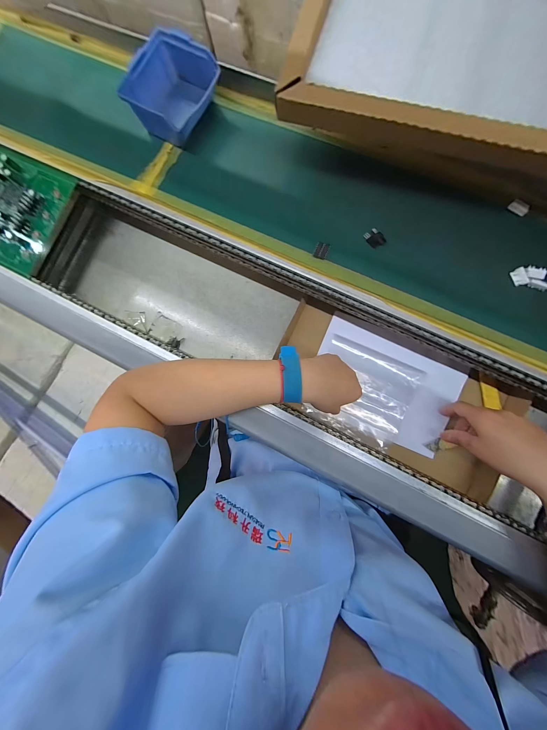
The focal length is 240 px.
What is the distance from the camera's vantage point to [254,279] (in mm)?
430

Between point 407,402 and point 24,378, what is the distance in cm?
87.0

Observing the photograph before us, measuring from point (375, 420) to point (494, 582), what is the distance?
25.2cm

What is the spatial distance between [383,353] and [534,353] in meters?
0.17

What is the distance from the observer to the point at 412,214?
30.6 cm

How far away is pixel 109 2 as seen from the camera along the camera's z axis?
39.0 centimetres

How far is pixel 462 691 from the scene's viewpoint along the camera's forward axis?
0.425 ft

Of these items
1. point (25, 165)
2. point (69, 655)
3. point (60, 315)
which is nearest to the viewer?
point (69, 655)

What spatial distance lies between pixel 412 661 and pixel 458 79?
47.2 cm

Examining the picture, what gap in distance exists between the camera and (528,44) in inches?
9.09

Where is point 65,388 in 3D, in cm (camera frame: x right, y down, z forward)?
(-53.0, 5.9, 61.8)

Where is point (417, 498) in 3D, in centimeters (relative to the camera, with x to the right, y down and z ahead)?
(16.5, 15.4, 27.9)

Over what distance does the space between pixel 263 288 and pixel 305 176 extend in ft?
0.55

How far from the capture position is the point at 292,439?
0.958 feet

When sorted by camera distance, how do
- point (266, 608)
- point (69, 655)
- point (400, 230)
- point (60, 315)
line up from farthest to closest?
point (60, 315) > point (400, 230) > point (266, 608) > point (69, 655)

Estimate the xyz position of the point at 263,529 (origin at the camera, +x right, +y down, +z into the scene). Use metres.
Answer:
(-0.009, 0.149, 0.220)

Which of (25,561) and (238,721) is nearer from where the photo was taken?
(238,721)

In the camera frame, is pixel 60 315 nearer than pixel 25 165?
Yes

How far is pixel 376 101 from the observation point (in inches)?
8.98

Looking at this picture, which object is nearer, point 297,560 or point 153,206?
point 297,560

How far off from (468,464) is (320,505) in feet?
0.92

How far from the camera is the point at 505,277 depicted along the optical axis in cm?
29.1

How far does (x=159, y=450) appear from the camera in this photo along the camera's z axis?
232mm
